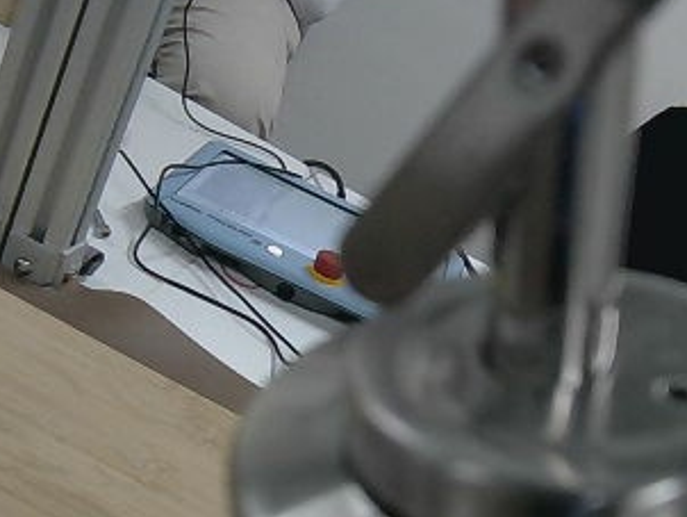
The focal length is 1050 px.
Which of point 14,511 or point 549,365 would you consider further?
point 14,511

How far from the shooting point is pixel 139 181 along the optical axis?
102.9 cm

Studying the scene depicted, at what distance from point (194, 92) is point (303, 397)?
119.3cm

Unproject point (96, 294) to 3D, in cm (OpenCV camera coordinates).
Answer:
(-13.5, 2.1, 58.8)

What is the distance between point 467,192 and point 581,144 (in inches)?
0.63

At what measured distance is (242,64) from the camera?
4.513 ft

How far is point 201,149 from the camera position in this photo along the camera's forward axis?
43.03 inches

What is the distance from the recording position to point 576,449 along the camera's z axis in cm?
13.9

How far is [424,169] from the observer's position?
14.1 centimetres

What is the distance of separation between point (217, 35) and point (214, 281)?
56.6 centimetres

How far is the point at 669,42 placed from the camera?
7.474 feet

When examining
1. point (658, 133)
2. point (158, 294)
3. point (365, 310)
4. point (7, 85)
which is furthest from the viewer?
point (658, 133)

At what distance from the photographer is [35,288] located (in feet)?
1.877

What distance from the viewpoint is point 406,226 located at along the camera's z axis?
0.144 meters

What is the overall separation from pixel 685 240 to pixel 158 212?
0.853 meters

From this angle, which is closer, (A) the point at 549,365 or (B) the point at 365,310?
(A) the point at 549,365

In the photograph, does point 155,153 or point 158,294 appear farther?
point 155,153

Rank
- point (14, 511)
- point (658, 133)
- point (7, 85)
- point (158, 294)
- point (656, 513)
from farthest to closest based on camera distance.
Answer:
point (658, 133), point (158, 294), point (7, 85), point (14, 511), point (656, 513)

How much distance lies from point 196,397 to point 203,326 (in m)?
0.314

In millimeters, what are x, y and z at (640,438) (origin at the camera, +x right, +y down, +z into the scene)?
(41, 25, 141)

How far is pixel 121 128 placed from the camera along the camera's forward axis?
0.566 meters

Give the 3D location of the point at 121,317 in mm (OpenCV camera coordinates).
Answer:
(-120, 33, 578)
